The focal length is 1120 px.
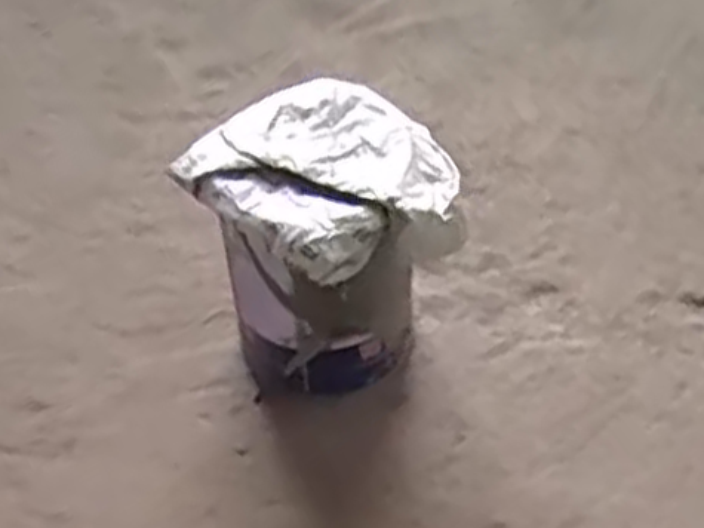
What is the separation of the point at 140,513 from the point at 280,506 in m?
0.177

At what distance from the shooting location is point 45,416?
4.989 ft

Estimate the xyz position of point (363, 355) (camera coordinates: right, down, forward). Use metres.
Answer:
(0.015, 0.121, 1.492)

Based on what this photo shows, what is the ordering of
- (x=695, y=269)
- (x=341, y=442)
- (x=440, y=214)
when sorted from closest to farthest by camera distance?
(x=440, y=214) → (x=341, y=442) → (x=695, y=269)

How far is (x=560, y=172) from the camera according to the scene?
192.1cm

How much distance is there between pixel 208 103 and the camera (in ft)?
7.024

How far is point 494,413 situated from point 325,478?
250 millimetres

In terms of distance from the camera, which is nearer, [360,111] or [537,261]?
[360,111]

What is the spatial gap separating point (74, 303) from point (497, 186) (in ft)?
2.376

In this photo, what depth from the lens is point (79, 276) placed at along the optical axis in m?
1.647

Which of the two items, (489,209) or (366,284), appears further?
(489,209)

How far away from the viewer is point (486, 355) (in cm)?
159.9

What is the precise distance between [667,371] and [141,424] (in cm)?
72.5

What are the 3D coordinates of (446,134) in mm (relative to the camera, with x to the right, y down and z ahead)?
(165, -226, 1947)

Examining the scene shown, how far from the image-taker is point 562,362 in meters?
1.587

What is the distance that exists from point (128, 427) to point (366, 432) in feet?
1.052

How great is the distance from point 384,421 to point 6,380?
20.91 inches

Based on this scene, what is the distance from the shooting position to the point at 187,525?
1.388m

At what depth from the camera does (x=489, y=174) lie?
189.6cm

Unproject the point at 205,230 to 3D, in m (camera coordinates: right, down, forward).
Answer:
(-0.237, -0.054, 1.797)

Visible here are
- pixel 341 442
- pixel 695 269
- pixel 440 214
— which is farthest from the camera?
pixel 695 269

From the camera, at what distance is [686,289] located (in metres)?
1.675

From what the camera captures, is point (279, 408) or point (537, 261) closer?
point (279, 408)
